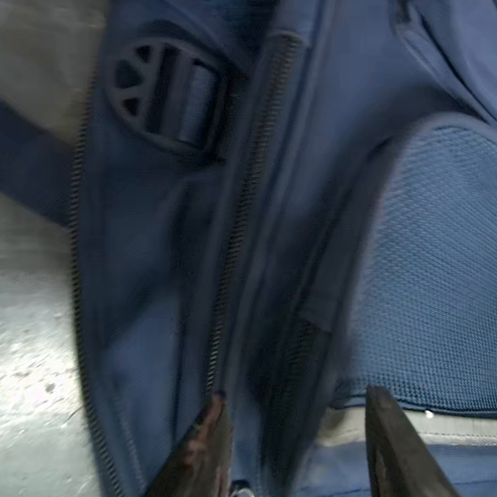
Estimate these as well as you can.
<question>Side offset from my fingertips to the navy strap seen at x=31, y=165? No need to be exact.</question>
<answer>Estimate: 9 centimeters to the left.</answer>
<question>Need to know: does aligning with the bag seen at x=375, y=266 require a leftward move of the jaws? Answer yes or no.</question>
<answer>No.</answer>
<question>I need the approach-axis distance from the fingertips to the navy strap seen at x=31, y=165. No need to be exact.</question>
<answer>It's 6 centimeters.</answer>
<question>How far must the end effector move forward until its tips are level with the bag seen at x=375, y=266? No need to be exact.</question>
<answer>Approx. 3 centimeters.</answer>
